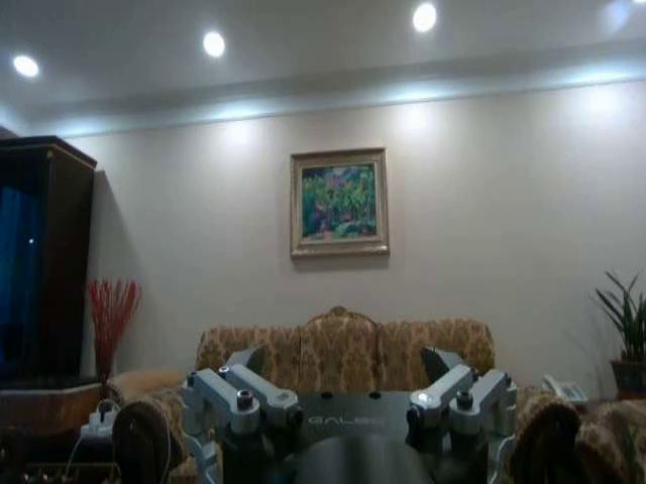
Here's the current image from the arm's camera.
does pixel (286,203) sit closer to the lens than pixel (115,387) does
No
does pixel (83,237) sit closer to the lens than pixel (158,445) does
No
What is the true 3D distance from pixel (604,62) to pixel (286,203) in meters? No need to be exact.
2.7 metres
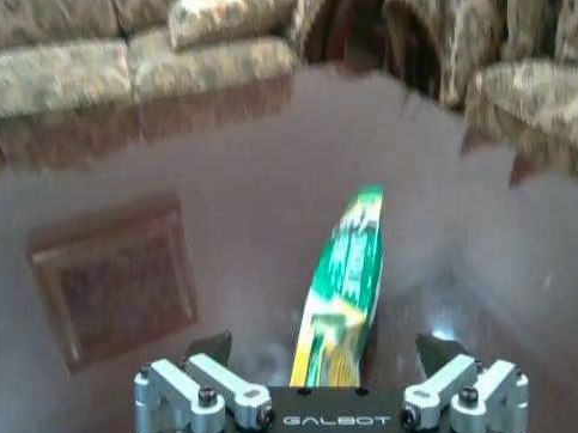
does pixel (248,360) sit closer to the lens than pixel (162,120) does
Yes
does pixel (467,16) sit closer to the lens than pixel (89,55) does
Yes
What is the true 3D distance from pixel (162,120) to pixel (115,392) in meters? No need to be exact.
0.5 metres
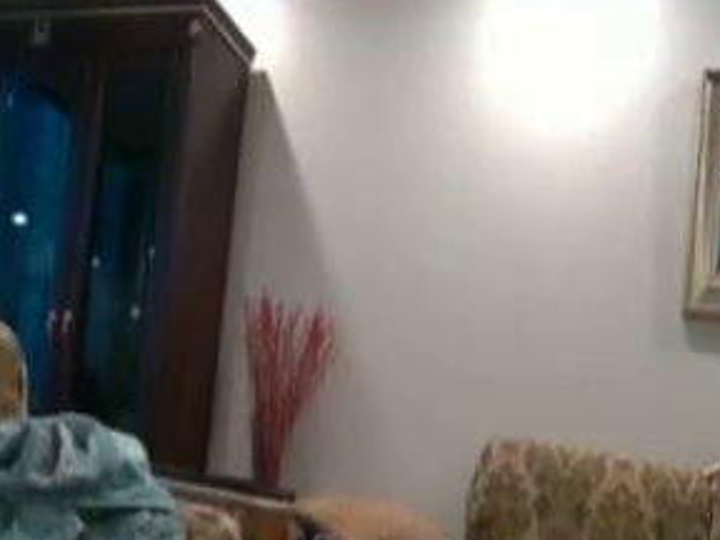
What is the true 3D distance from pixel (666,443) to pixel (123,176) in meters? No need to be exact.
2.2 metres
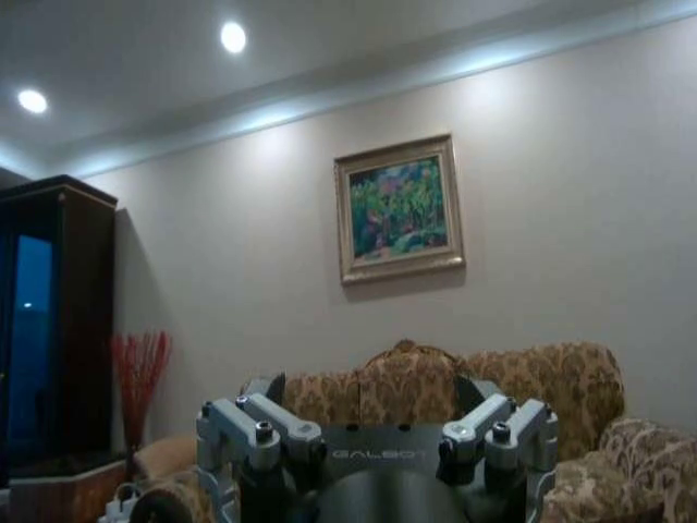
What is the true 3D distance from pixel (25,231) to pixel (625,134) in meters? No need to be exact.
4.0 metres
